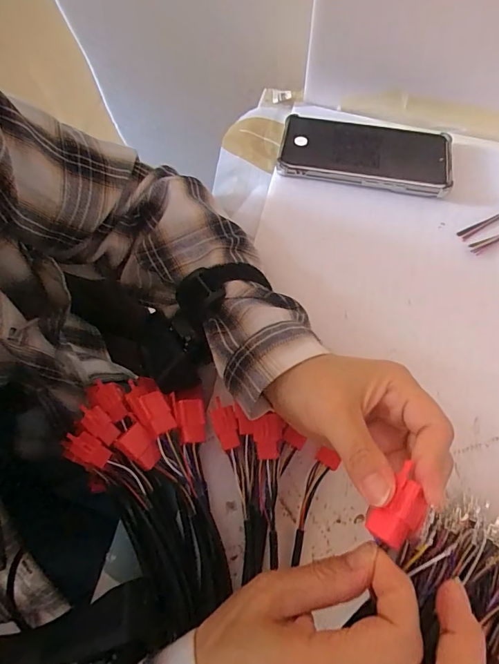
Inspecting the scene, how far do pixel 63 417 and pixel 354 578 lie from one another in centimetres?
31.9

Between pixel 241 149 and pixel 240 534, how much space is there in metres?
0.354

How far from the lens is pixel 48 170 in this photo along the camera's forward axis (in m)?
0.286

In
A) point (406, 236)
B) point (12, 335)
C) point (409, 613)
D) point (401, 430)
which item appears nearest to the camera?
point (409, 613)

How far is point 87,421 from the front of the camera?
1.015 ft

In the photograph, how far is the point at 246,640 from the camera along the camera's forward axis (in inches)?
7.05

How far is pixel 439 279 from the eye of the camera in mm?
362

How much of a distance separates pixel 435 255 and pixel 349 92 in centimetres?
20.0

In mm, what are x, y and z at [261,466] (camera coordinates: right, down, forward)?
(8, 94, 291)

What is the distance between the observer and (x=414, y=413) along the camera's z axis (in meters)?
0.223

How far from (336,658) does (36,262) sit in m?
0.307

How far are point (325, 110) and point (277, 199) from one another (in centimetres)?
12.8

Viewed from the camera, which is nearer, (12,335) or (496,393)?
(12,335)

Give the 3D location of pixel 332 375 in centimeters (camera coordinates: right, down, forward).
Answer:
(4.8, 2.5, 24.0)

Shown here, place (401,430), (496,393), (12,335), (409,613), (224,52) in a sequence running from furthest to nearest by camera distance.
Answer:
(224,52), (496,393), (12,335), (401,430), (409,613)

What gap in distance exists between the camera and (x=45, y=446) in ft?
1.534

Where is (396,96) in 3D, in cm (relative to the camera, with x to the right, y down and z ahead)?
(14.9, -23.8, 42.4)

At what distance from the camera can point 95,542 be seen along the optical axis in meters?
0.464

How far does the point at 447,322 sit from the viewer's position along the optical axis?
13.67 inches

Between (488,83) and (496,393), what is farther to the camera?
(488,83)

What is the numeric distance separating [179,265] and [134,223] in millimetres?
65

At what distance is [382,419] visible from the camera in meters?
0.241

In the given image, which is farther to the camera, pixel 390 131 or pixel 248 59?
pixel 248 59
